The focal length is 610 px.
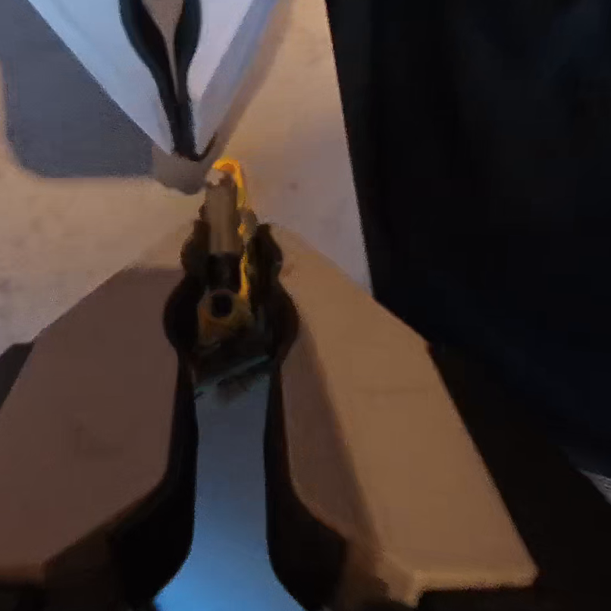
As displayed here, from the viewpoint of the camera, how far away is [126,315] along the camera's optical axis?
9.8 centimetres

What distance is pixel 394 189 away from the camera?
0.686 ft

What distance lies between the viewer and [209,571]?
19.3cm

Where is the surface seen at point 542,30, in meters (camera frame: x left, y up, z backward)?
(-0.057, 0.068, -0.156)

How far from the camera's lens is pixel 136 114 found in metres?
0.13

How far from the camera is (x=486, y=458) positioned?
0.264 feet

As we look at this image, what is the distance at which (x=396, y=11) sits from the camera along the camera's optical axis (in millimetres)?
183

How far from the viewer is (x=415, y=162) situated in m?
0.20

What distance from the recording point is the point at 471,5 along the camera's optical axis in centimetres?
16.6

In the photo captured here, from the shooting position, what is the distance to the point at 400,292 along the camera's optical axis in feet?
0.79
